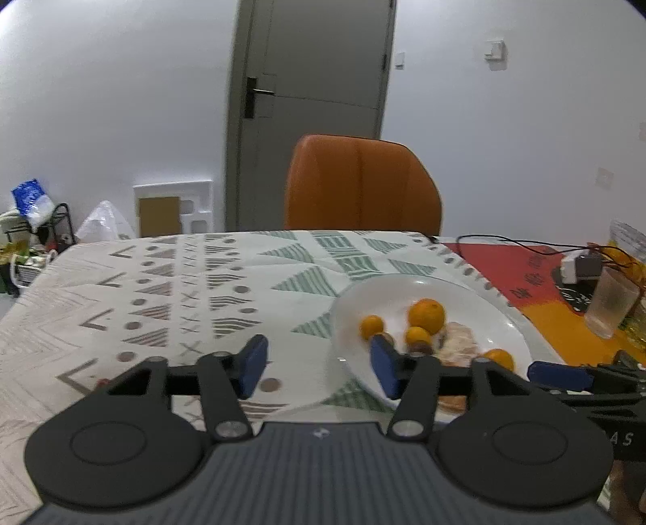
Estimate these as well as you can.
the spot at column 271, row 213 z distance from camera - 1.708 m
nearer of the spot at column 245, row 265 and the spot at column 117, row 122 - The spot at column 245, row 265
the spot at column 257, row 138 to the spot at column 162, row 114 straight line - 0.544 m
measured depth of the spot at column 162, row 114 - 1.254 m
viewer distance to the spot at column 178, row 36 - 1.056 m
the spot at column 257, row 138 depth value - 1.479 m
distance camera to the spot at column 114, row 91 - 1.082 m
